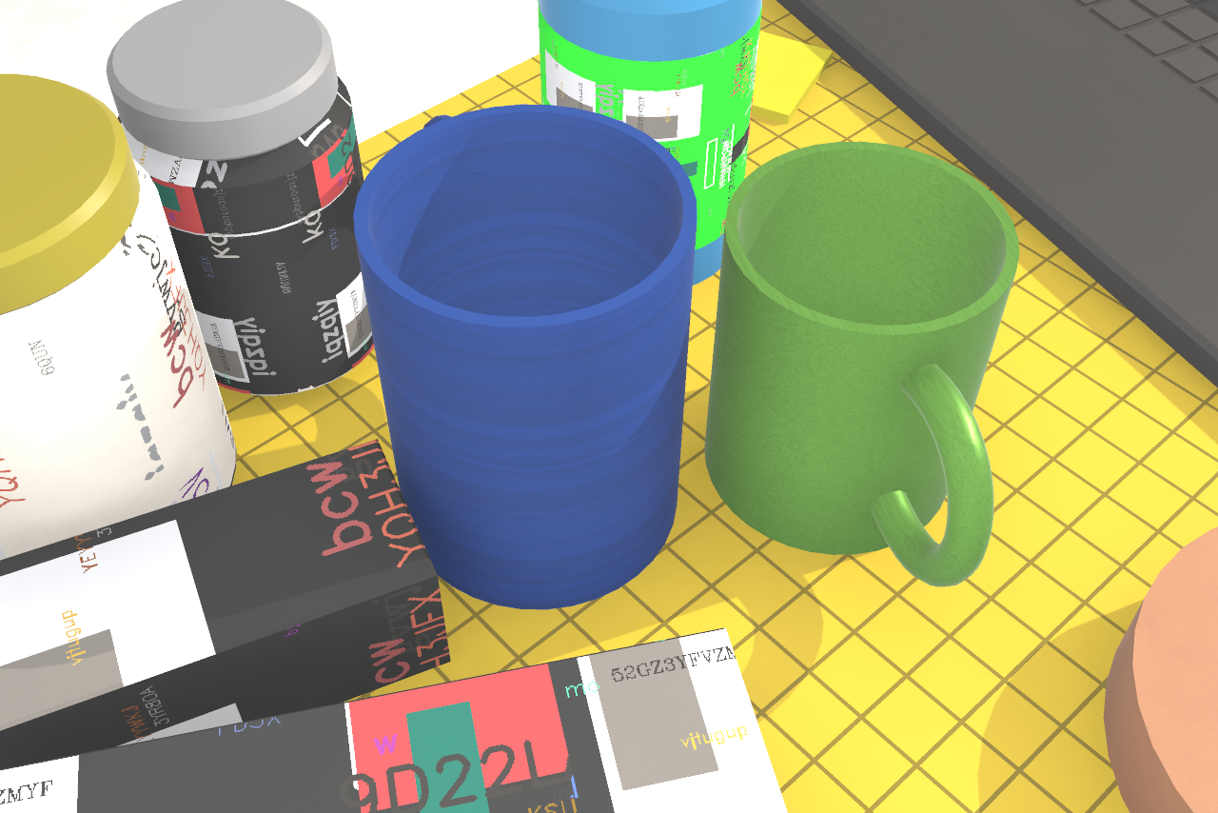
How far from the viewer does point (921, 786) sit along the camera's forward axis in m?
0.316

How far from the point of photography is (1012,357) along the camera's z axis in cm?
40.9

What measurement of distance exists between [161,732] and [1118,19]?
41.7 centimetres

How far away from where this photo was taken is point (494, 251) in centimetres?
35.0

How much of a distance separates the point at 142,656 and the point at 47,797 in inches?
1.45

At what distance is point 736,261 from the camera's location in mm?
314

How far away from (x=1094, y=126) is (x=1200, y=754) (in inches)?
9.65

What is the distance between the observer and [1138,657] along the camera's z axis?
0.312 metres

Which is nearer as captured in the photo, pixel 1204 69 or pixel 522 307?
pixel 522 307

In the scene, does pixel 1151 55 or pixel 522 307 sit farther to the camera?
pixel 1151 55

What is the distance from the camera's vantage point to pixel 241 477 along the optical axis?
1.234 feet

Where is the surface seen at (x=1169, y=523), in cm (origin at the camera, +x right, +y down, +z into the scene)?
(15.2, 3.2, 36.7)

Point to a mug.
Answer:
(538,402)

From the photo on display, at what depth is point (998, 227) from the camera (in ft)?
1.066

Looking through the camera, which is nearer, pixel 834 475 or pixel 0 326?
pixel 0 326

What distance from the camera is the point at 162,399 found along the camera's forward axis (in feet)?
1.049

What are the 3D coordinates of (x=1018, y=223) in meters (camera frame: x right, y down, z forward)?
(0.136, -0.061, 0.450)

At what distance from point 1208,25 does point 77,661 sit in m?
0.446
